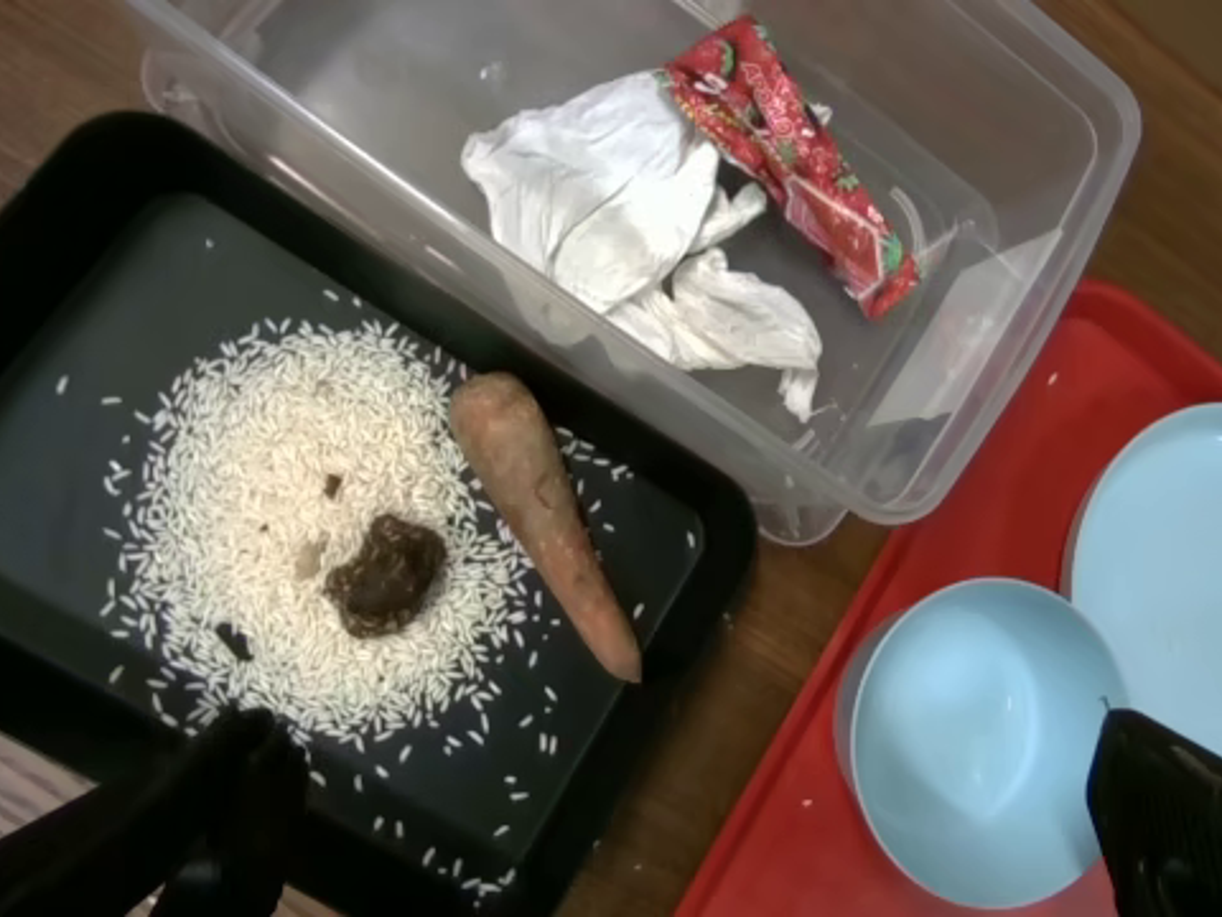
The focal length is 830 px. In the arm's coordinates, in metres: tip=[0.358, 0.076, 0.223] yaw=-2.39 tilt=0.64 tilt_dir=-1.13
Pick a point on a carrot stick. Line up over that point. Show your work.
Carrot stick: pixel (543, 510)
Going straight down, the gripper lands at: (561, 635)
Gap right in the image ≈ -0.010 m
Gap up in the image ≈ 0.045 m
Image right, in the arm's axes = (cos(yaw), sin(yaw)) = (cos(-2.39), sin(-2.39)) = (-0.731, -0.683)
Image up, in the arm's axes = (-sin(yaw), cos(yaw)) = (0.683, -0.731)
Move = gap right × image right + gap up × image up = -0.010 × (-0.731, -0.683) + 0.045 × (0.683, -0.731) = (0.038, -0.026) m
New position = tip + move = (0.358, 0.076) + (0.038, -0.026) = (0.396, 0.050) m
Length of the move = √(0.038² + (-0.026)²) = 0.046 m
Lined up to begin with (within 0.02 m)? 0.046 ≥ 0.02, so no
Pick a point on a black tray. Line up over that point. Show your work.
Black tray: pixel (34, 281)
Going straight down, the gripper lands at: (561, 635)
Gap right in the image ≈ -0.184 m
Gap up in the image ≈ 0.119 m
Image right, in the arm's axes = (cos(yaw), sin(yaw)) = (cos(-2.39), sin(-2.39)) = (-0.731, -0.683)
Image up, in the arm's axes = (-sin(yaw), cos(yaw)) = (0.683, -0.731)
Move = gap right × image right + gap up × image up = -0.184 × (-0.731, -0.683) + 0.119 × (0.683, -0.731) = (0.216, 0.039) m
New position = tip + move = (0.358, 0.076) + (0.216, 0.039) = (0.574, 0.115) m
Length of the move = √(0.216² + 0.039²) = 0.219 m
Lined up to begin with (within 0.02 m)? 0.219 ≥ 0.02, so no
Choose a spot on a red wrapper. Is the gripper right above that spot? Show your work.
Red wrapper: pixel (798, 154)
Going straight down, the gripper lands at: (561, 635)
Gap right in the image ≈ 0.087 m
Gap up in the image ≈ 0.194 m
Image right, in the arm's axes = (cos(yaw), sin(yaw)) = (cos(-2.39), sin(-2.39)) = (-0.731, -0.683)
Image up, in the arm's axes = (-sin(yaw), cos(yaw)) = (0.683, -0.731)
Move = gap right × image right + gap up × image up = 0.087 × (-0.731, -0.683) + 0.194 × (0.683, -0.731) = (0.069, -0.201) m
New position = tip + move = (0.358, 0.076) + (0.069, -0.201) = (0.427, -0.125) m
Length of the move = √(0.069² + (-0.201)²) = 0.213 m
Lined up (within 0.02 m)? 0.213 ≥ 0.02, so no
